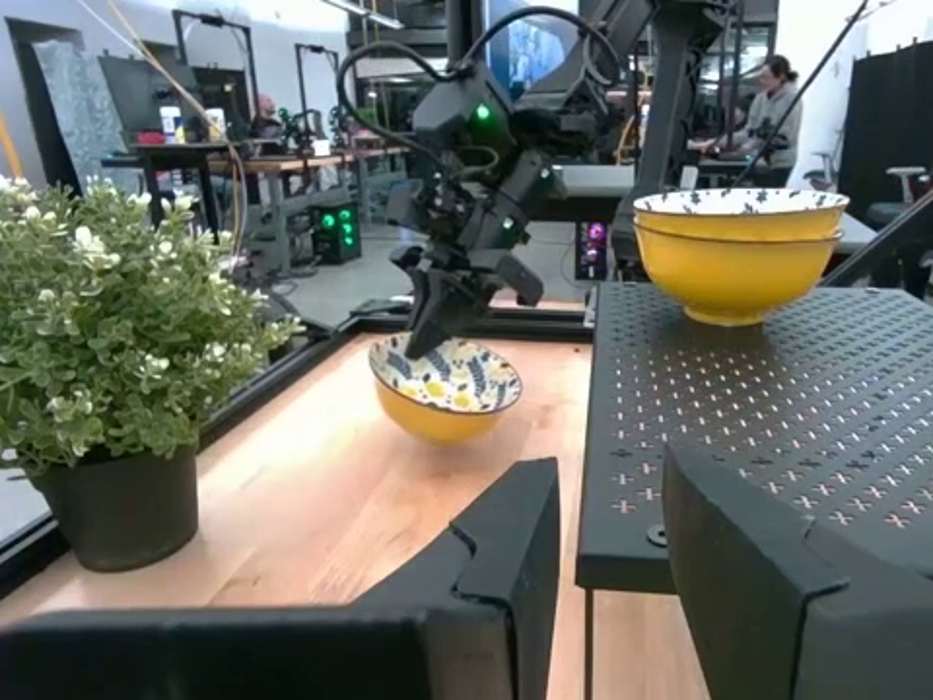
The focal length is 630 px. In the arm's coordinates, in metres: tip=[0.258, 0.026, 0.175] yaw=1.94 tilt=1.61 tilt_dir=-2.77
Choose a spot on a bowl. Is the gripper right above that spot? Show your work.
Bowl: pixel (444, 385)
Spot straight below the gripper: below the picture
Error right in the picture ≈ -0.099 m
Error up in the picture ≈ 0.402 m
Picture right, in the arm's axes = (cos(yaw), sin(yaw)) = (cos(1.94), sin(1.94)) = (-0.361, 0.933)
Picture up, in the arm's axes = (-sin(yaw), cos(yaw)) = (-0.933, -0.361)
Move = error right × picture right + error up × picture up = -0.099 × (-0.361, 0.933) + 0.402 × (-0.933, -0.361) = (-0.339, -0.237) m
Goal = tip + move = (0.258, 0.026) + (-0.339, -0.237) = (-0.081, -0.211) m
Length of the move = √((-0.339)² + (-0.237)²) = 0.414 m
Lined up (within 0.02 m)? 0.414 ≥ 0.02, so no
